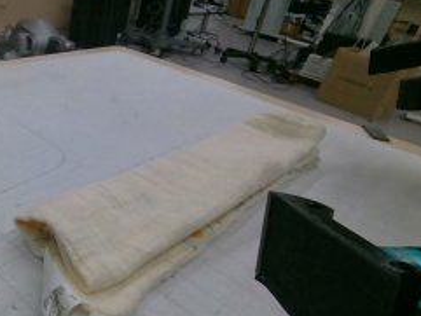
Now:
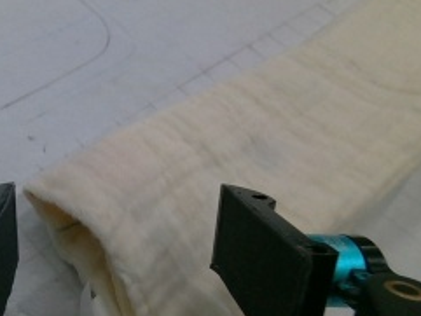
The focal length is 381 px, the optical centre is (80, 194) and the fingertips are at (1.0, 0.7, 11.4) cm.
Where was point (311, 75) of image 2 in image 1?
[179, 166]
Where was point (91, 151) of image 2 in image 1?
[49, 198]
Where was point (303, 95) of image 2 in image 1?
[172, 174]
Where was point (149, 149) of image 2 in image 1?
[81, 197]
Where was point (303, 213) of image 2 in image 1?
[166, 223]
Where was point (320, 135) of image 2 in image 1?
[180, 191]
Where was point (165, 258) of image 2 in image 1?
[88, 241]
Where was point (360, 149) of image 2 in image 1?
[202, 195]
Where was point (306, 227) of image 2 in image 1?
[167, 229]
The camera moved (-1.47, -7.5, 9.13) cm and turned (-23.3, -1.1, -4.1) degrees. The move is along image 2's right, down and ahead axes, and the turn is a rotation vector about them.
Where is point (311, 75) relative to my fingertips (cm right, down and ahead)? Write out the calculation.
Match in image 1: (179, 166)
Lens distortion: small
With the camera's turn undone = (179, 166) rotated by (23.3, 1.1, 4.1) degrees = (207, 4)
Disparity in x = 207 - 311 = -104 px
Pixels from centre = 207 - 80 = 127 px
Depth = (focal length * move right - pixels from centre * move ahead) / disparity = (381 * (-1.47) - 127 * 9.13) / (-104) = (-560.07 - 1159.51) / (-104) = -1719.58 / (-104) = 16.5 cm
Right of the camera = (x - centre x) * depth / focal length = (311 - 80) * 16.5 / 381 = 10.0 cm
Down from the camera = (y - centre y) * depth / focal length = (75 - 194) * 16.5 / 381 = -5.2 cm
From the fingertips = (right, down, depth) - fingertips = (10.0, -5.2, 16.5) - (1.0, 0.7, 11.4) = (9.0, -5.9, 5.1) cm
Between the fingers? no
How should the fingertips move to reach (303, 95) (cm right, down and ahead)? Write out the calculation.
Match in image 1: (172, 174)
Lens distortion: small
With the camera's turn undone = (172, 174) rotated by (23.3, 1.1, 4.1) degrees = (198, 13)
Disparity in x = 198 - 303 = -105 px
Pixels from centre = 198 - 80 = 118 px
Depth = (focal length * move right - pixels from centre * move ahead) / disparity = (381 * (-1.47) - 118 * 9.13) / (-105) = (-560.07 - 1077.34) / (-105) = -1637.41 / (-105) = 15.6 cm
Right of the camera = (x - centre x) * depth / focal length = (303 - 80) * 15.6 / 381 = 9.1 cm
Down from the camera = (y - centre y) * depth / focal length = (95 - 194) * 15.6 / 381 = -4.1 cm
From the fingertips = (right, down, depth) - fingertips = (9.1, -4.1, 15.6) - (1.0, 0.7, 11.4) = (8.1, -4.8, 4.2) cm
Between the fingers? no
